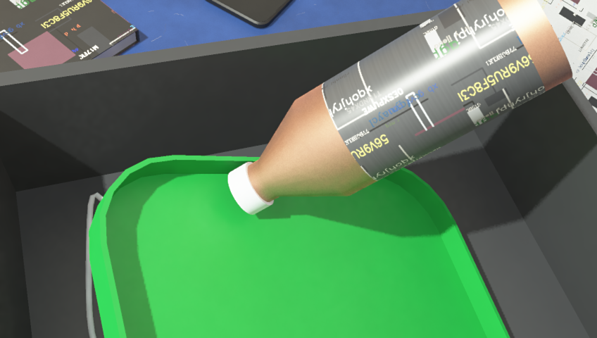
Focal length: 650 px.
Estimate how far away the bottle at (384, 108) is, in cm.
35.5
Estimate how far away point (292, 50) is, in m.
0.448
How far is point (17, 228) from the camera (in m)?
0.459
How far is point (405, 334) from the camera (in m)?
0.420
